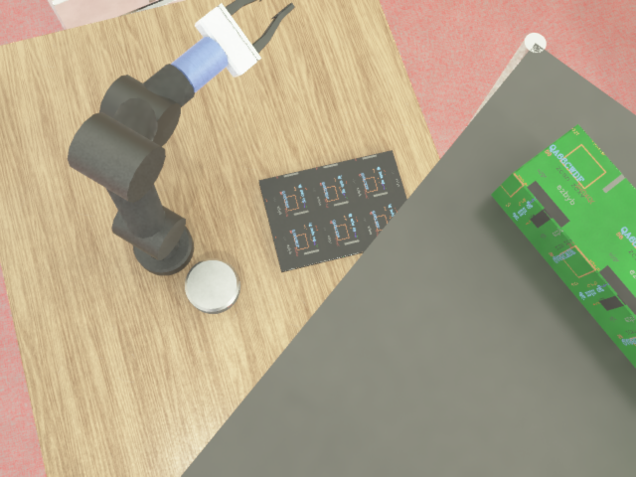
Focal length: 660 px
please estimate depth for the can at pixel (213,285)
I need it in inches. A rough figure will do. 41 in
Quick one: depth of the book at pixel (331,209)? I need it in inches. A rough figure will do. 43 in
Is point (384,201) nearer the camera than point (619,444), or is it the reverse? point (619,444)
